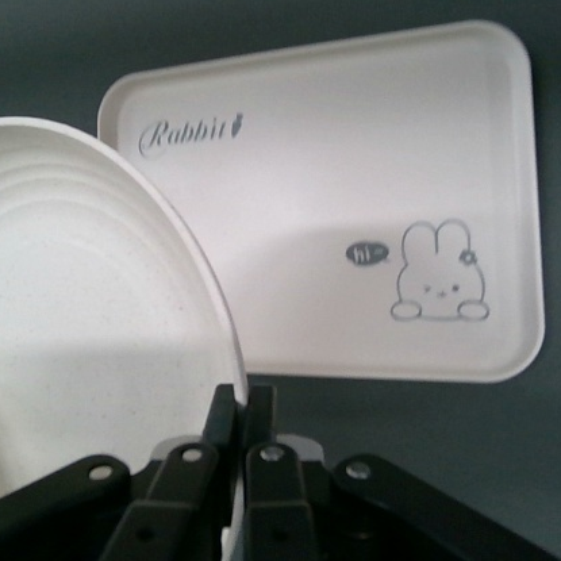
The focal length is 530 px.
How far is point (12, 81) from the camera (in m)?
0.45
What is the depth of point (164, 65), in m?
0.41
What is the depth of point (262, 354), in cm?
37.0
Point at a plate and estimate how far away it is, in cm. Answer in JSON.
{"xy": [350, 181], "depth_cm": 35.5}
